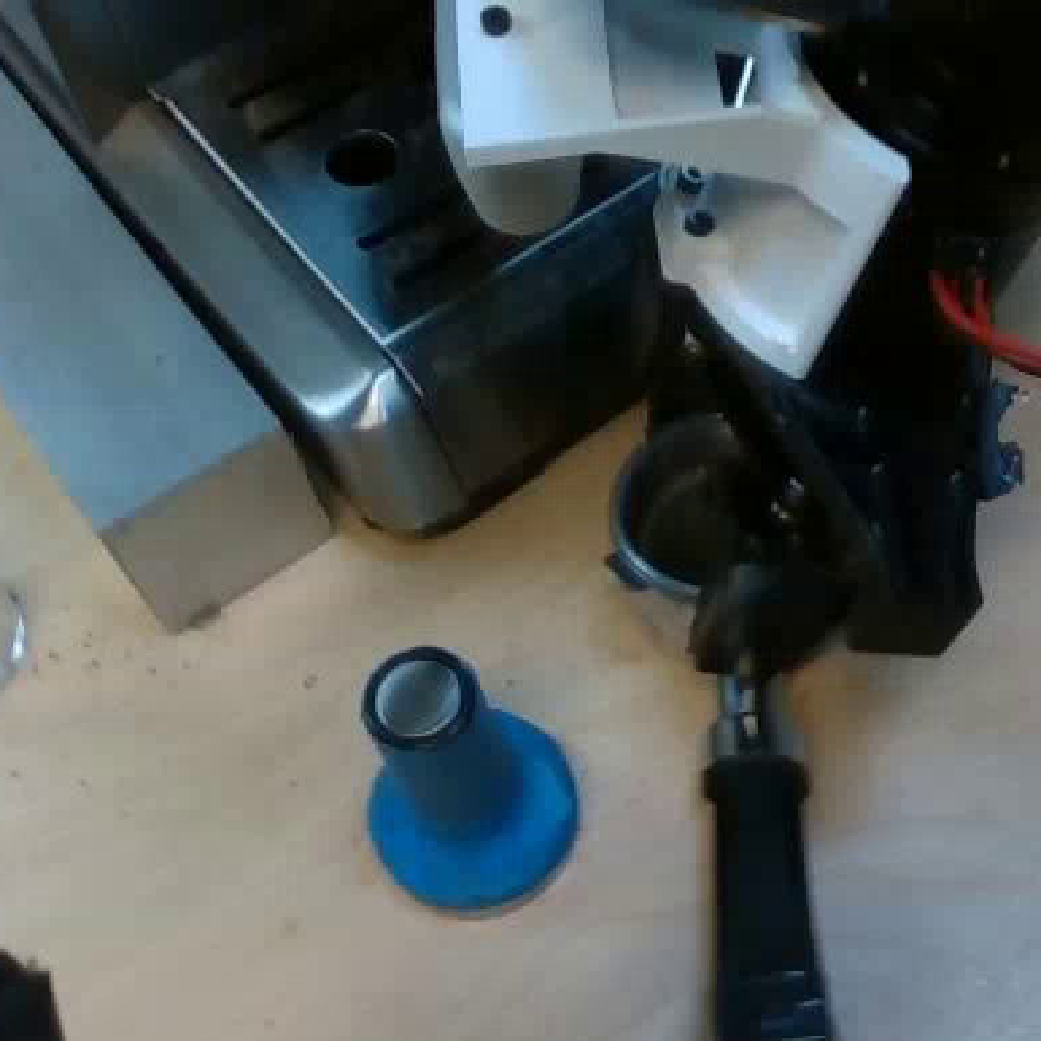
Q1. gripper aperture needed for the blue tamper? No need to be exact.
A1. Somewhere near 5 cm.

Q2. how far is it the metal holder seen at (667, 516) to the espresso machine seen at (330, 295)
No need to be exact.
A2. They're about 10 cm apart.

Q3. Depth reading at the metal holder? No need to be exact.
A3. Its depth is about 40 cm.

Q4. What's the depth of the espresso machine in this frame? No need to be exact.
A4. It's roughly 41 cm from the lens.

